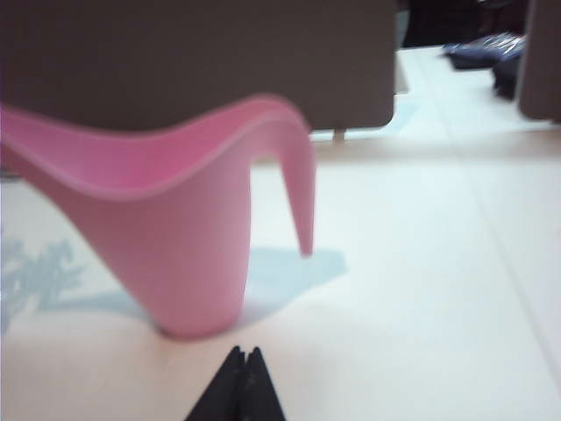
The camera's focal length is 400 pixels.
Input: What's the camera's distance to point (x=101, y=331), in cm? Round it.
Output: 43
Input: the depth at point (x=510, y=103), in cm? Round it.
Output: 83
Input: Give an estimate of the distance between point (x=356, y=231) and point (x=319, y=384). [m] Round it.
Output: 0.23
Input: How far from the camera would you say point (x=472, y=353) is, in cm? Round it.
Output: 35
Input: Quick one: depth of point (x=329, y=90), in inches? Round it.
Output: 29
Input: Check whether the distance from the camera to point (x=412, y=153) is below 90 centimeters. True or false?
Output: true
